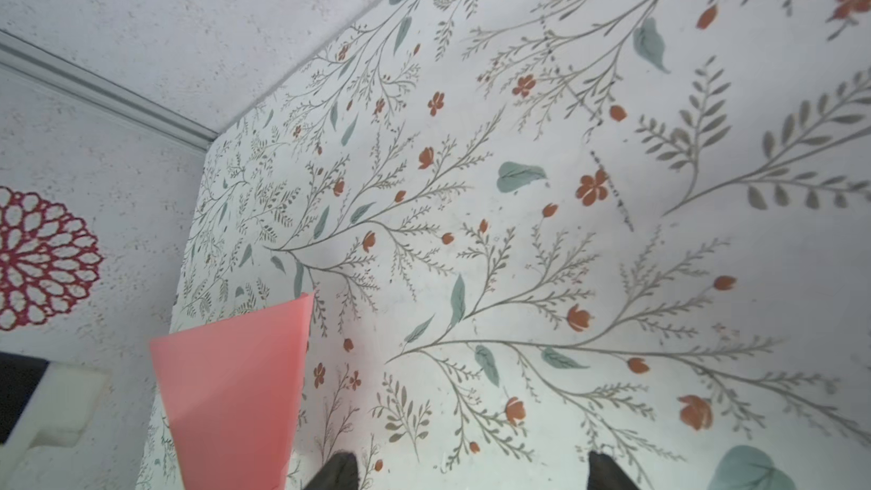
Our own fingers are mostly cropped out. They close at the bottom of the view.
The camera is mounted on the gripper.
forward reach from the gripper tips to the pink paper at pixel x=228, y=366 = 9 centimetres.
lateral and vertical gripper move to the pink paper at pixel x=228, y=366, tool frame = Left 13 centimetres / down 4 centimetres.
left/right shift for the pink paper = Left 13 centimetres.
